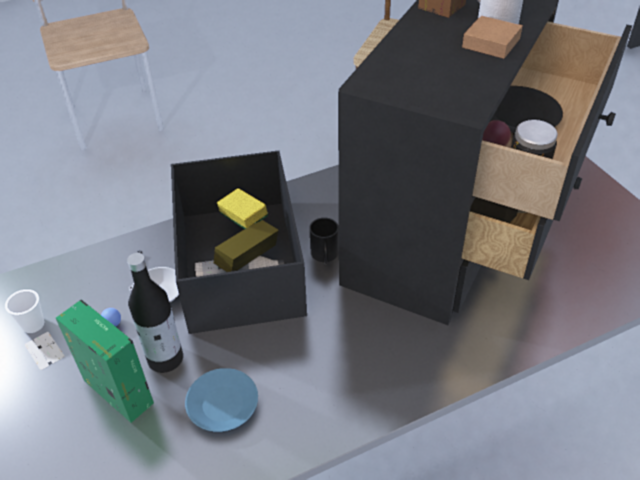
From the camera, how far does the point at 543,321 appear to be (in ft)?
5.00

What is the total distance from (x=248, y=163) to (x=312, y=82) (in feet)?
7.08

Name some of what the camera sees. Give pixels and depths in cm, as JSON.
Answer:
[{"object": "box", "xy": [492, 36], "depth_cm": 131.5}, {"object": "plate", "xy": [221, 399], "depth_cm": 140.0}]

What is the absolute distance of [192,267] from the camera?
1.66m

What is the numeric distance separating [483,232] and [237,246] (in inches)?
20.79

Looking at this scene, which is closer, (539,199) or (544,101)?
(539,199)

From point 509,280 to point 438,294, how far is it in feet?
0.76

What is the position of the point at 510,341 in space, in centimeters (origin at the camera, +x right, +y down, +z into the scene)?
(40.3, 21.4, 149.0)

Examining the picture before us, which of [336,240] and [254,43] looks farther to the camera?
[254,43]

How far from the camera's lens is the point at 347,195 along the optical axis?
140.7cm

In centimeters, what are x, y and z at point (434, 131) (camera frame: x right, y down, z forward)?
(19.6, -18.5, 120.5)

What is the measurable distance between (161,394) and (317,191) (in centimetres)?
68.7

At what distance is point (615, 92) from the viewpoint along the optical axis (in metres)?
3.62

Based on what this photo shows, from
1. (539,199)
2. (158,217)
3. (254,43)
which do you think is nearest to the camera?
(539,199)

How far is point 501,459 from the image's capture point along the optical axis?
2.21 meters

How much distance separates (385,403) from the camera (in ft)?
4.56

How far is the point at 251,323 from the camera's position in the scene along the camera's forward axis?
153.4 cm

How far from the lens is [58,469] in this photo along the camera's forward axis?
1306mm
